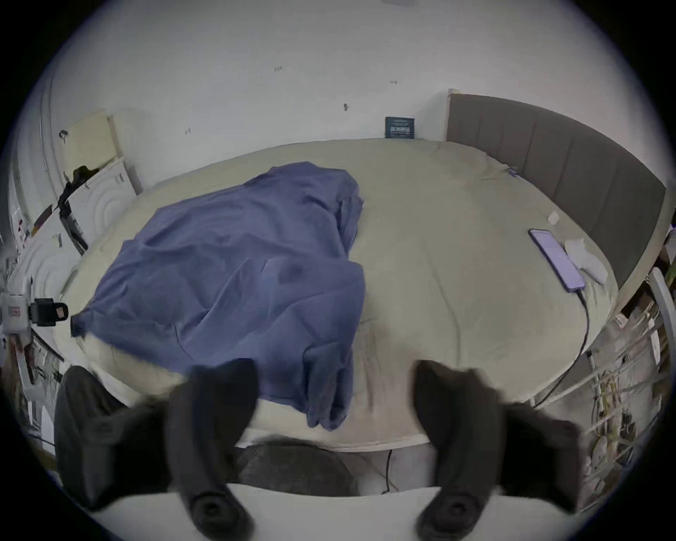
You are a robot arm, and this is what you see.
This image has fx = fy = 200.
Query: Tell which is farther away: the surface at column 277, row 139 or the surface at column 336, row 149.
Result: the surface at column 277, row 139
Query: Tell which is farther away: the surface at column 475, row 365 or the surface at column 313, row 103.
Result: the surface at column 313, row 103
Query: Tell which is farther away: the surface at column 507, row 327 or the surface at column 189, row 130.
Result: the surface at column 189, row 130
Query: How far away does the surface at column 390, row 361 sit from the point where this was shot (cm)?
Result: approx. 17.9cm
